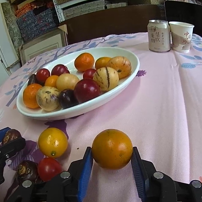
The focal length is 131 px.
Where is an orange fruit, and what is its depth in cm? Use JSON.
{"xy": [112, 149], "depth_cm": 10.4}
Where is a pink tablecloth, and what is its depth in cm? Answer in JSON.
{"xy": [186, 100], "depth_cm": 17.4}
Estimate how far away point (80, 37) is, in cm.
99.0
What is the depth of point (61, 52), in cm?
46.5
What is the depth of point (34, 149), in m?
0.166
